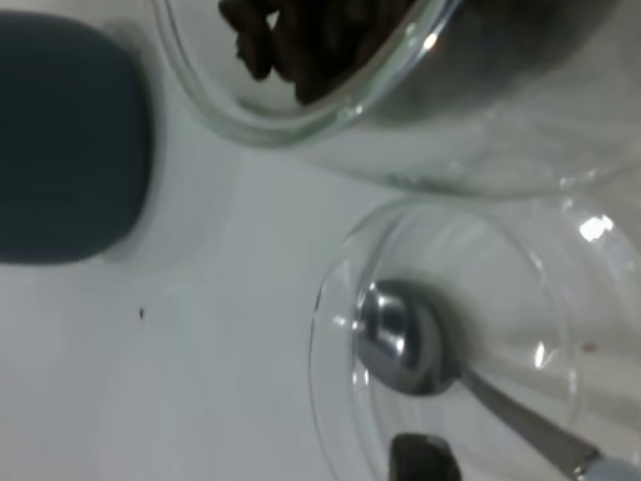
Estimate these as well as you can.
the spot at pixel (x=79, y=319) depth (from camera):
379 mm
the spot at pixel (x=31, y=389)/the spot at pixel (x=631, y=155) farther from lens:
The spot at pixel (x=31, y=389)
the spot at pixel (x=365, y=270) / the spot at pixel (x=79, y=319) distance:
190 mm
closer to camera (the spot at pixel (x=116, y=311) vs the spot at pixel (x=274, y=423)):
The spot at pixel (x=274, y=423)
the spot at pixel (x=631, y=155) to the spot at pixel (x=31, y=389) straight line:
332 mm
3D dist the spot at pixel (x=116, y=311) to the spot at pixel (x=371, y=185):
158 mm
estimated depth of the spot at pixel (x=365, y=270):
229 mm
